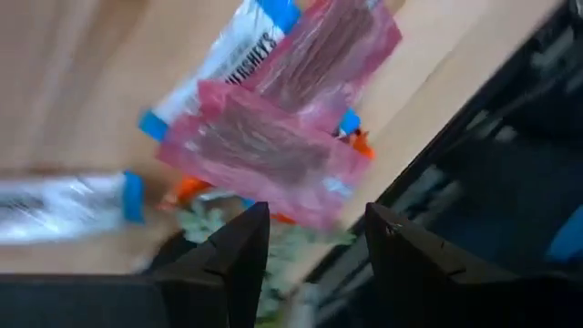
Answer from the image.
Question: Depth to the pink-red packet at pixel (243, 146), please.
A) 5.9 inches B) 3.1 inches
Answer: A)

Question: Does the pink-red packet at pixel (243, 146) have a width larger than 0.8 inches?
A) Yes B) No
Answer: A)

